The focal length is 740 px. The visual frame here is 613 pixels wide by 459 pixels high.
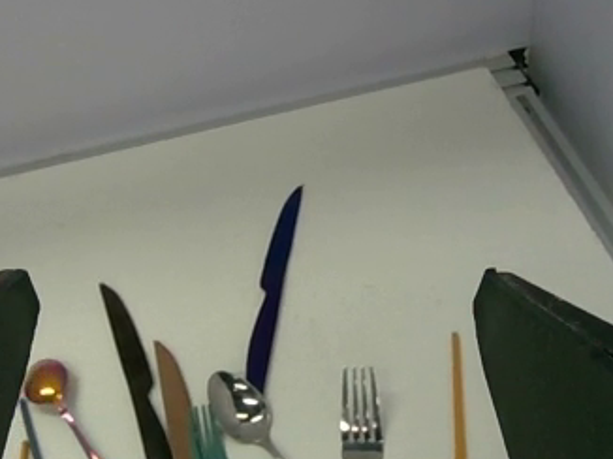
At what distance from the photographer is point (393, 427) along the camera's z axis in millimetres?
495

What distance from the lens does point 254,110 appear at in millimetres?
761

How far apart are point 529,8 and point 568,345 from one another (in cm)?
69.9

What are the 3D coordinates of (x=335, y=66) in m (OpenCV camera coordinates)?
(0.029, -0.165, 0.749)

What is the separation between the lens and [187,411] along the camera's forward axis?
1.708ft

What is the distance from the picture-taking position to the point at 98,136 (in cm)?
75.6

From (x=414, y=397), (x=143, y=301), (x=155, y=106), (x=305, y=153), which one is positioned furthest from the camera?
(x=155, y=106)

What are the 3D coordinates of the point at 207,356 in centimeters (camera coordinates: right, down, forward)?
(-7.4, 9.4, 55.2)

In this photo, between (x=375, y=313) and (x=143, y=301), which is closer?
(x=375, y=313)

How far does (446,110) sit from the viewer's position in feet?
2.320

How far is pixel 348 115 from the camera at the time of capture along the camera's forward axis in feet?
2.367

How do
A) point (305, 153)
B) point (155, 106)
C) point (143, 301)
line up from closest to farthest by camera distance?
1. point (143, 301)
2. point (305, 153)
3. point (155, 106)

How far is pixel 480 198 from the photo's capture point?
623 millimetres

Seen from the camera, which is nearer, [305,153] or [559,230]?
[559,230]

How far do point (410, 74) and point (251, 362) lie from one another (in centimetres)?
37.1

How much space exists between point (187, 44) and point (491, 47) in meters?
0.313

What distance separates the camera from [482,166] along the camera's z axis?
25.48 inches

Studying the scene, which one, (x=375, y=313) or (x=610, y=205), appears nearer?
(x=375, y=313)

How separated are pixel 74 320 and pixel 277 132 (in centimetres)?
26.5

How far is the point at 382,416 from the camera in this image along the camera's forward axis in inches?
19.73

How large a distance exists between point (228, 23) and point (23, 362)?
592 millimetres

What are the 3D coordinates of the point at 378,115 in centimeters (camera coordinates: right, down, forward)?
(6.9, -11.0, 71.5)

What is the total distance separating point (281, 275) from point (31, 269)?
22.6 cm
